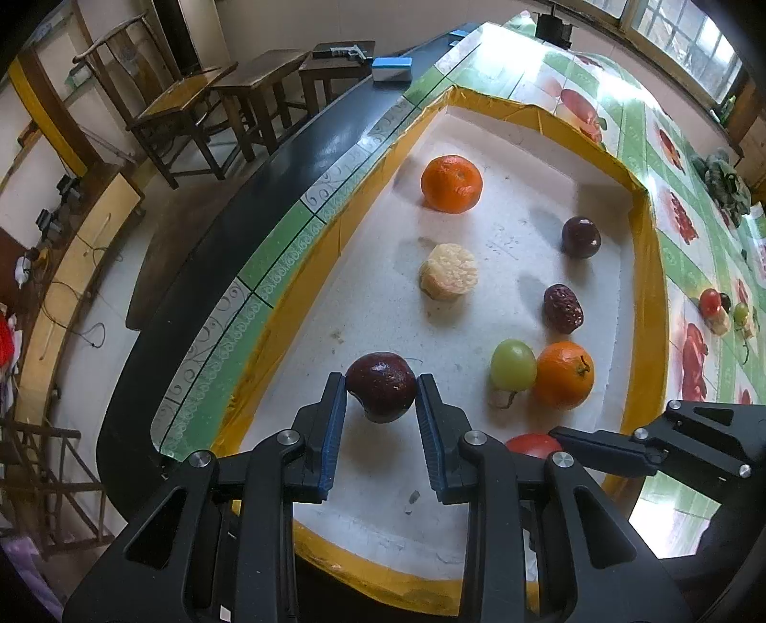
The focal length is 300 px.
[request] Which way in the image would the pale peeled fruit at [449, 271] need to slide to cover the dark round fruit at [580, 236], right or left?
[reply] Right.
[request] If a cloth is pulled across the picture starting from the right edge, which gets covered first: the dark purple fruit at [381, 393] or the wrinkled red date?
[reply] The wrinkled red date.
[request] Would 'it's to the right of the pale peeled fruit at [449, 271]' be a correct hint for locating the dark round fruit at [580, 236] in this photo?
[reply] Yes.
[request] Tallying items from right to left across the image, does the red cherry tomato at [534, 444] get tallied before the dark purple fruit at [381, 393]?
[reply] Yes.
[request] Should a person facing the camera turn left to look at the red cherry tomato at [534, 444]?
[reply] Yes.
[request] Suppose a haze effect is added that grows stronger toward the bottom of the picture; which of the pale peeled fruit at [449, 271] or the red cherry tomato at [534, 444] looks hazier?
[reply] The red cherry tomato.
